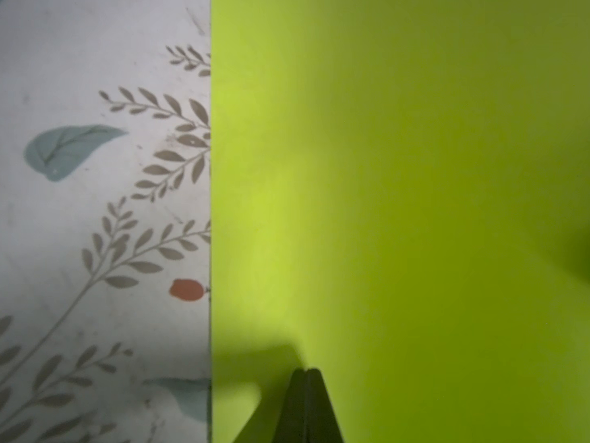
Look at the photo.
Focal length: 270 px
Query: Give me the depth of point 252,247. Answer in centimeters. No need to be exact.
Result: Approximately 9 cm.
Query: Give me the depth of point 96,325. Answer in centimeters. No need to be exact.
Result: Approximately 7 cm.
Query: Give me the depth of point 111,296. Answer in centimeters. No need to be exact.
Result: Approximately 8 cm.
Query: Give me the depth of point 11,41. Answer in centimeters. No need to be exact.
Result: Approximately 7 cm.
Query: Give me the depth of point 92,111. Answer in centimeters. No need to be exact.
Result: Approximately 8 cm.
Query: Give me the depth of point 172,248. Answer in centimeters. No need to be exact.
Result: Approximately 9 cm.
